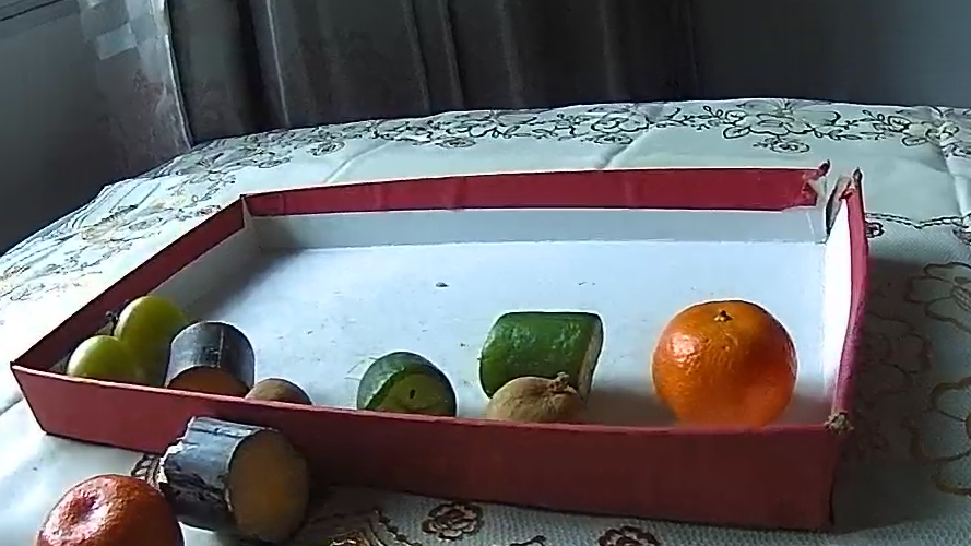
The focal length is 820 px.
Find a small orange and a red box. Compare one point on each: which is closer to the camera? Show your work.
Small orange: at (724, 357), depth ≈ 23.2 cm
Red box: at (760, 228), depth ≈ 35.9 cm
Comparison: 23.2 < 35.9
Closer to the camera: small orange
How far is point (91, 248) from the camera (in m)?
0.534
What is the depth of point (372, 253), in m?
0.412
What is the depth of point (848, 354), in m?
0.222
